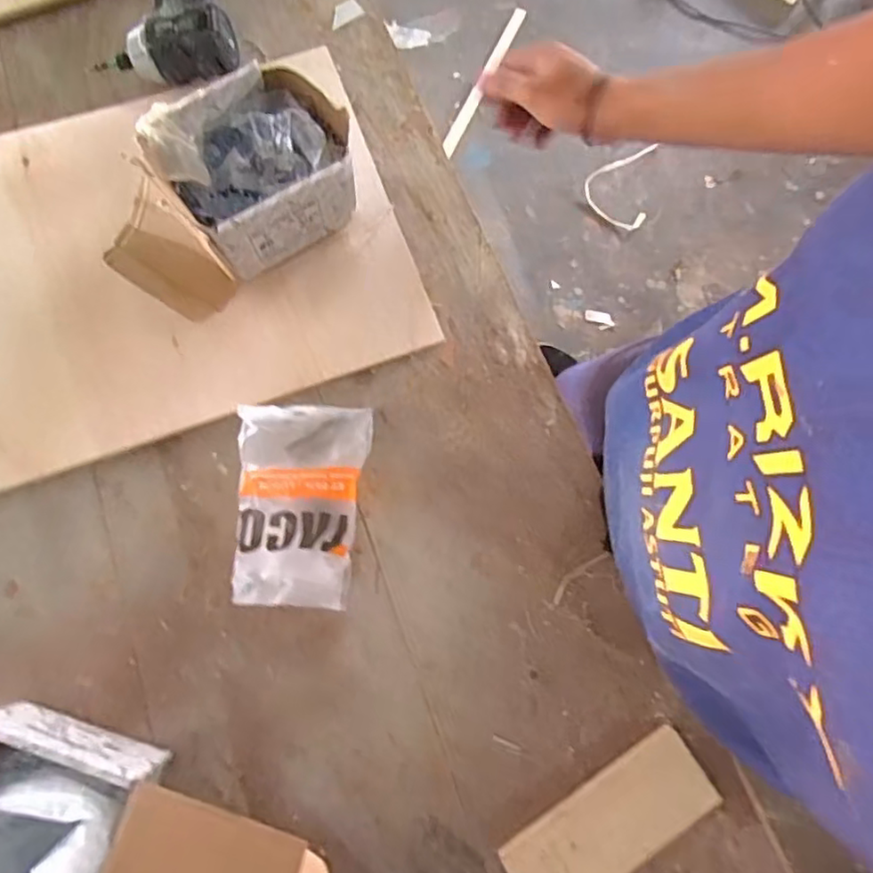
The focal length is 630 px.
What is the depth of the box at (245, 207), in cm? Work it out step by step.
Edges: (219, 79), (219, 311)
Actual span ~ 20.5 cm
Apparent span = 311 - 79 = 232 px
Distance = focal length * actual span / apparent span = 630 * 20.5 / 232 = 55.7 cm
